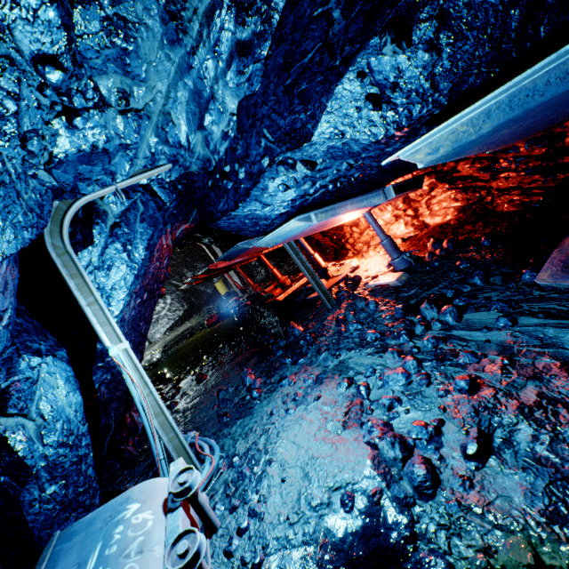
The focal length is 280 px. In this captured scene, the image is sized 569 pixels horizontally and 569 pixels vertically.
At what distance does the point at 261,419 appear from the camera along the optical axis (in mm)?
4059

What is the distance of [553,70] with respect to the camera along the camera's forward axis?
1.54m

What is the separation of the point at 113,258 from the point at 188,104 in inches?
80.1

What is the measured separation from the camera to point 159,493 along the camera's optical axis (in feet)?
8.79

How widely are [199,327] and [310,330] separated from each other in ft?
35.7

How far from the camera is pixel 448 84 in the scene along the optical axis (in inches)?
76.7

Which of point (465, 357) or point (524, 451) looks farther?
point (465, 357)

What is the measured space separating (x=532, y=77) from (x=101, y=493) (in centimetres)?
668

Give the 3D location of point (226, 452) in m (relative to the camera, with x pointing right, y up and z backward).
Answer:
(-0.78, -2.24, -3.81)

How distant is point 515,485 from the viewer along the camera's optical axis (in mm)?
1899

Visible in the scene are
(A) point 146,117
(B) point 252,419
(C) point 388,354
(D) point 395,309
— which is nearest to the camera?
(A) point 146,117

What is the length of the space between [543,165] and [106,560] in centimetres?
782

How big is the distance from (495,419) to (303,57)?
3375mm

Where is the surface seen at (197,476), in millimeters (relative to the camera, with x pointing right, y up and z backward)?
(-806, -1781, -2645)

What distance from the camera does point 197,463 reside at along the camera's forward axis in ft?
11.7

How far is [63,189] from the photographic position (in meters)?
3.03

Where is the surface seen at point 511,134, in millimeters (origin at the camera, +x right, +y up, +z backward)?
(2057, 1357, -2576)

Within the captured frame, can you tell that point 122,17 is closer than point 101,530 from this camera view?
Yes

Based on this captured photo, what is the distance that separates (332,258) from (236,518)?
9181mm

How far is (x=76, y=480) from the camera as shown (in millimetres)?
2846

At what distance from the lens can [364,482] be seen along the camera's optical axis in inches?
97.0

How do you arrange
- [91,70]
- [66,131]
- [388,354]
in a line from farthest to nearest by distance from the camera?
[388,354] > [66,131] > [91,70]

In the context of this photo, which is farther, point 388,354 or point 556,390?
point 388,354
